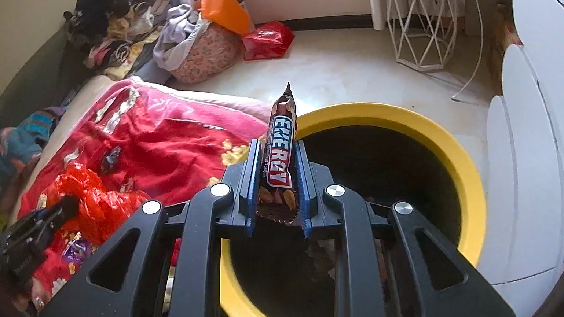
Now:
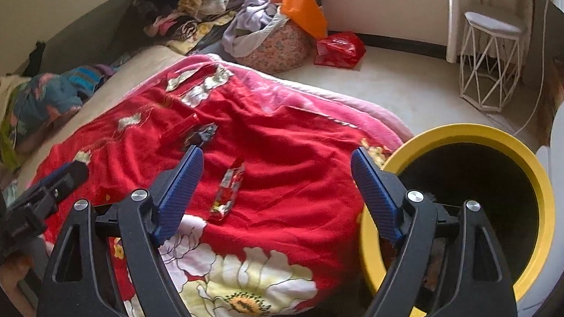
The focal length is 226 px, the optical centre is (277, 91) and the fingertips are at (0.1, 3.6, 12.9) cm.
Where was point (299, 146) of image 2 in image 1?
[169, 156]
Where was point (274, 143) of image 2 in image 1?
[154, 156]
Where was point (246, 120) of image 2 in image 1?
[136, 139]
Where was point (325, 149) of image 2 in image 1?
[189, 156]
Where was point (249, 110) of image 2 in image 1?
[138, 129]
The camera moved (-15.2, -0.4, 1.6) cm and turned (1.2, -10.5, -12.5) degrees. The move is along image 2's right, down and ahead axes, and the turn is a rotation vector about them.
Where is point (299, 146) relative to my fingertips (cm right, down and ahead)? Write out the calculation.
Same point in image 1: (169, 156)
Lens distortion: too large to triangulate
Depth by eye ≈ 30.8 cm
Right of the camera ≈ 3.0 cm
Down from the camera ≈ 7.7 cm
Offset = (right, down, depth) − fingertips = (3.0, 7.7, 30.8) − (0.1, 3.6, 12.9) = (2.9, 4.1, 17.9) cm
Between the fingers? no
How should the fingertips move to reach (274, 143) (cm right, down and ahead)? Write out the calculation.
Same point in image 1: (154, 156)
Lens distortion: too large to triangulate
Depth by eye ≈ 32.7 cm
Right of the camera ≈ -0.4 cm
Down from the camera ≈ 7.7 cm
Offset = (right, down, depth) − fingertips = (-0.4, 7.7, 32.7) − (0.1, 3.6, 12.9) = (-0.5, 4.1, 19.8) cm
Between the fingers? no
